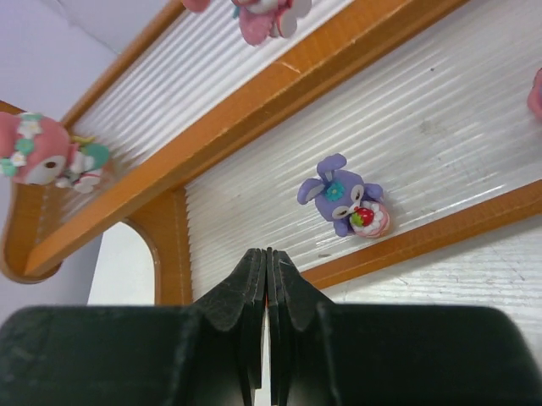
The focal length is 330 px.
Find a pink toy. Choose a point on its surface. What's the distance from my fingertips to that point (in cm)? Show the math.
Where the fingertips would meet: pixel (262, 244), depth: about 14.9 cm
Pink toy: pixel (40, 154), depth: about 18.5 cm
Forward = object depth - fingertip depth = 18.5 - 14.9 = 3.6 cm
Right of the fingertips: about -12.6 cm
Down from the fingertips: about -4.6 cm
Total distance = sqrt(forward^2 + right^2 + down^2) = sqrt(3.6^2 + (-12.6)^2 + (-4.6)^2) = 13.9 cm
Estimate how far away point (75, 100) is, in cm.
54.5
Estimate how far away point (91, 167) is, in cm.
21.1
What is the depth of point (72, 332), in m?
0.032
